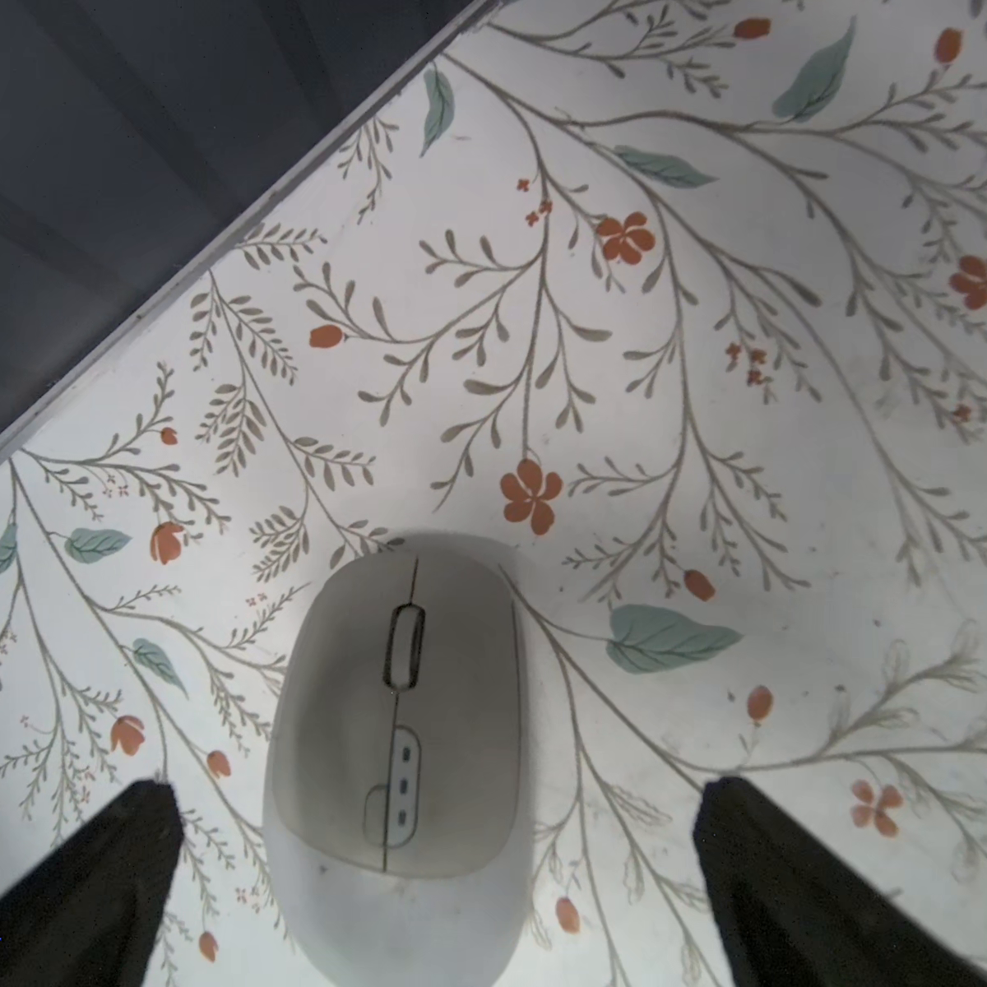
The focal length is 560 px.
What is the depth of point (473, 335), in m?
0.168
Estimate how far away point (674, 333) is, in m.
0.156
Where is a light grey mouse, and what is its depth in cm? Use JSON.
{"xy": [395, 734], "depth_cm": 12.7}
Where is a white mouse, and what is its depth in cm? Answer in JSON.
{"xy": [395, 824], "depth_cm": 12.2}
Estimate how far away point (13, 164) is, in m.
0.165
